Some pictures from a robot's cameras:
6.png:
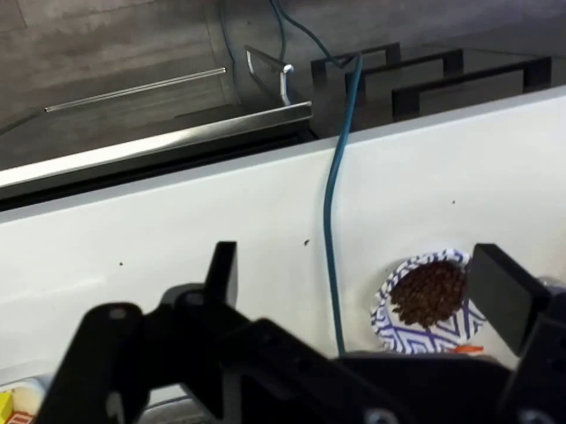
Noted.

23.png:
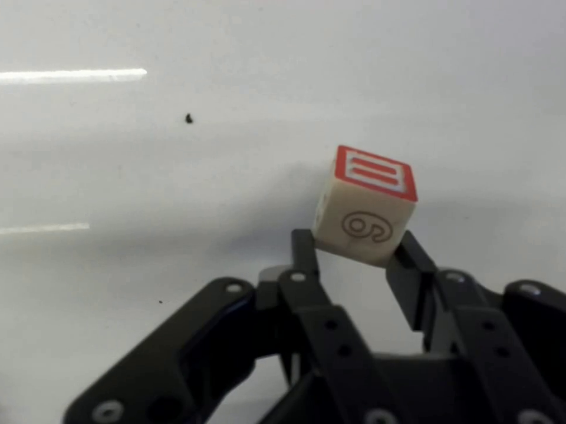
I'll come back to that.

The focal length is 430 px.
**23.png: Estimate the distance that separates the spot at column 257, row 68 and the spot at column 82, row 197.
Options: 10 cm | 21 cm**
10 cm

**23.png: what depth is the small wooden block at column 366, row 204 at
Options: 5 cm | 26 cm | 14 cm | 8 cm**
14 cm

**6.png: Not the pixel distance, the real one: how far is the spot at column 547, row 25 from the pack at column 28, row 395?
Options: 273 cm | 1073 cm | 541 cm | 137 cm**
137 cm

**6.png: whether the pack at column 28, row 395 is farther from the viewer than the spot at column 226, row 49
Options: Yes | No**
No

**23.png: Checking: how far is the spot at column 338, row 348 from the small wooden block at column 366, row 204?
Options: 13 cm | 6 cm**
6 cm

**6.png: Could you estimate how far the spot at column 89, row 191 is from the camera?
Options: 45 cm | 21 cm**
45 cm

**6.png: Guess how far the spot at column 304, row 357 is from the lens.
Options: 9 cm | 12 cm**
9 cm

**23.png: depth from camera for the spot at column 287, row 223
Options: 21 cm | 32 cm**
21 cm

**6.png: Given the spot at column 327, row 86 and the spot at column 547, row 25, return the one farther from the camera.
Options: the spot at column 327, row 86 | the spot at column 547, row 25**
the spot at column 547, row 25

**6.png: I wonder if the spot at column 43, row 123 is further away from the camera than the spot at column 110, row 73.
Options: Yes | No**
No

